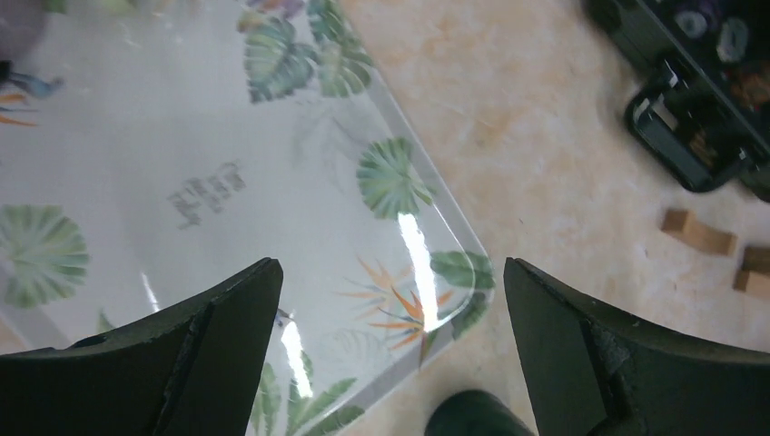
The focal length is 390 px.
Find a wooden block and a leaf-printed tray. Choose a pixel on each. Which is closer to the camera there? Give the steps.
Wooden block: at (698, 235), depth ~ 41.4 cm
Leaf-printed tray: at (210, 144), depth ~ 29.2 cm
Depths: 29.2 < 41.4
Closer: leaf-printed tray
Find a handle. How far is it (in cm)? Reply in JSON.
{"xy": [698, 179], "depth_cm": 38.6}
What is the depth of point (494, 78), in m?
0.362
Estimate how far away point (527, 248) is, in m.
0.375
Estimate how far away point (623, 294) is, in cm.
40.7
